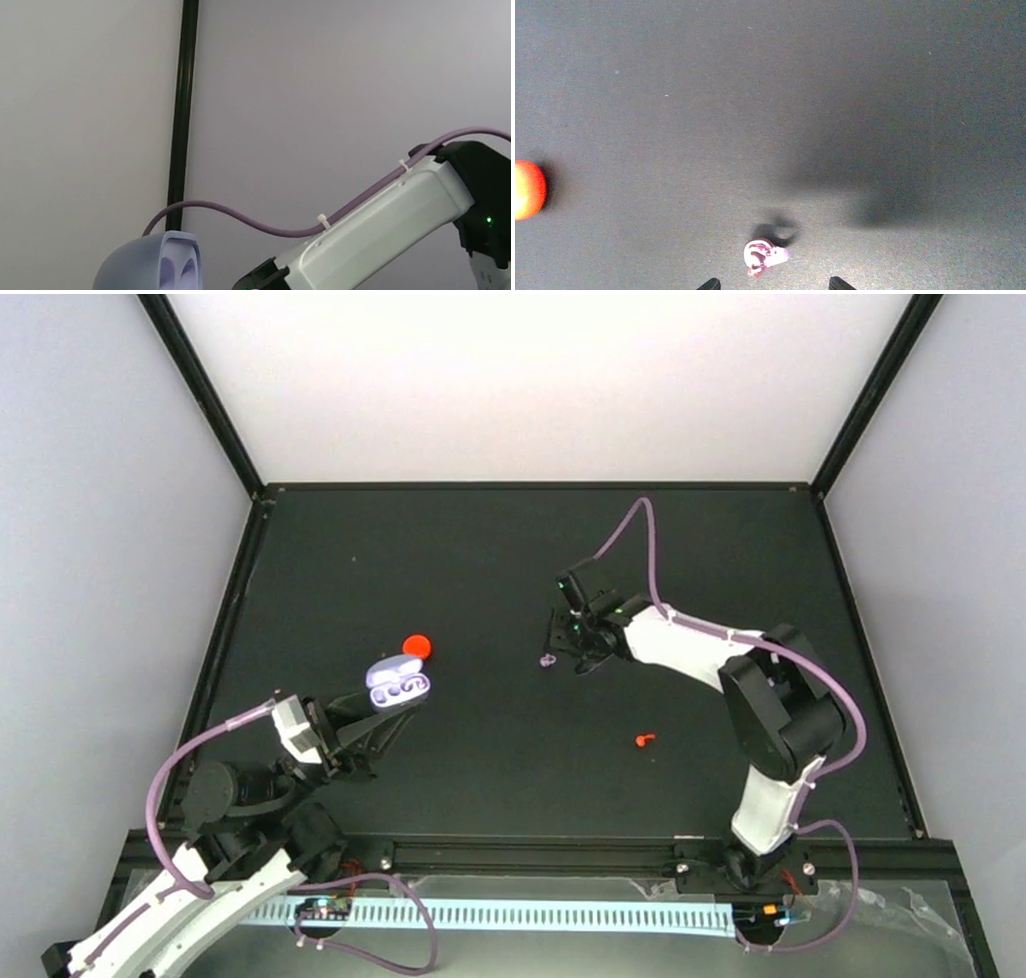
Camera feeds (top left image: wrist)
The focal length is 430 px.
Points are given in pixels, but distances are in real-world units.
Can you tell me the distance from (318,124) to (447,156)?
0.537 metres

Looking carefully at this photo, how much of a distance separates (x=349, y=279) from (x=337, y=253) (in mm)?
25

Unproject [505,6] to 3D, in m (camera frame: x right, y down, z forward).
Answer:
(0.431, -0.238, 0.741)

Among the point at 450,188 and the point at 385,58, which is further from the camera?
the point at 385,58

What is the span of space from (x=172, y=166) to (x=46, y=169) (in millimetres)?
345

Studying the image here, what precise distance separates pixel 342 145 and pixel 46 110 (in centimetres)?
57.0

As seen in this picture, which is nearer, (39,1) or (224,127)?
(39,1)

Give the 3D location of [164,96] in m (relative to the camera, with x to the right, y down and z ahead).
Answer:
(-0.222, -0.117, 1.040)

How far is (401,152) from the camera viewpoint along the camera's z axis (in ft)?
2.666

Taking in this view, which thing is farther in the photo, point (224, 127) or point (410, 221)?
point (224, 127)

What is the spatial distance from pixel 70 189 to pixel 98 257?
0.167 metres

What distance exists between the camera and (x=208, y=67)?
105.8 cm

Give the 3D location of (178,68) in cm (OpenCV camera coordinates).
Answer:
(-19.2, -19.2, 107.4)

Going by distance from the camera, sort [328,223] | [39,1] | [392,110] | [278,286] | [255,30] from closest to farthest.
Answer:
[278,286] → [328,223] → [39,1] → [392,110] → [255,30]

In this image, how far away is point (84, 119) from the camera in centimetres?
83.8

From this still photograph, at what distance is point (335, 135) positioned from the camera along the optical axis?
88.3cm

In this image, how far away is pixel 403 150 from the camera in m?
0.812

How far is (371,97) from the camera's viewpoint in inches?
33.44

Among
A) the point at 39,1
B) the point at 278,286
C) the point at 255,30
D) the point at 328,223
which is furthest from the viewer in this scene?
the point at 255,30

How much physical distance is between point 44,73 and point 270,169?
1.610 feet

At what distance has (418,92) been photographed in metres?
0.806

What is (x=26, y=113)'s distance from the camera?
2.410ft

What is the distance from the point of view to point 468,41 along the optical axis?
0.767 m
